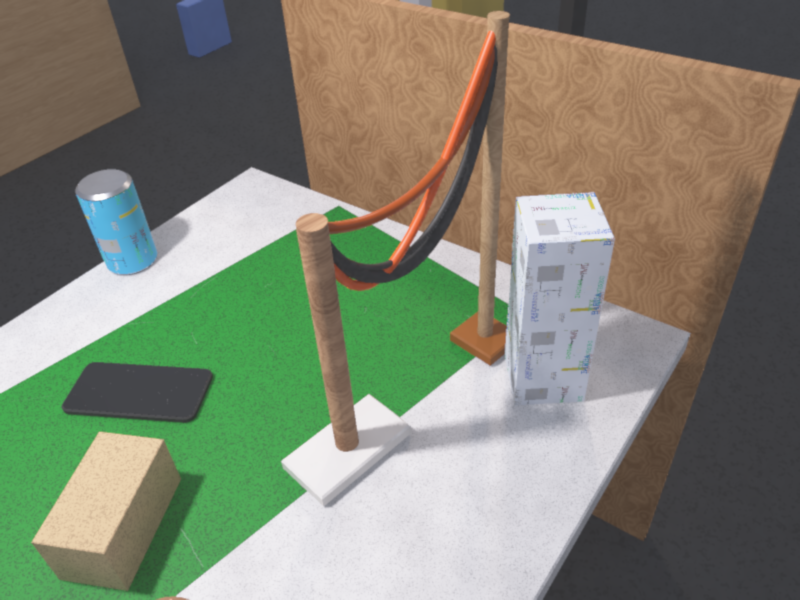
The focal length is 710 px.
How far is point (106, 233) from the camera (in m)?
0.866
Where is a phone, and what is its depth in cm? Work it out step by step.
Pixel: (138, 392)
Edge pixels: (72, 388), (204, 396)
Size in pixels = √((204 - 72)² + (396 - 388)²) = 132 px
Physical size ≈ 14.7 cm
Depth = focal length × physical size / size in pixels = 710 × 14.7 / 132 = 79.1 cm
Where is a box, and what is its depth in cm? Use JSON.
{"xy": [555, 295], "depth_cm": 62.3}
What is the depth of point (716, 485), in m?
1.351
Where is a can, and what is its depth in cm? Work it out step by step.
Pixel: (117, 221)
Edge pixels: (98, 172), (138, 272)
Size in pixels = √((138 - 98)² + (272 - 172)²) = 108 px
Physical size ≈ 13.2 cm
Depth = focal length × physical size / size in pixels = 710 × 13.2 / 108 = 86.8 cm
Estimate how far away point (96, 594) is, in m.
0.592
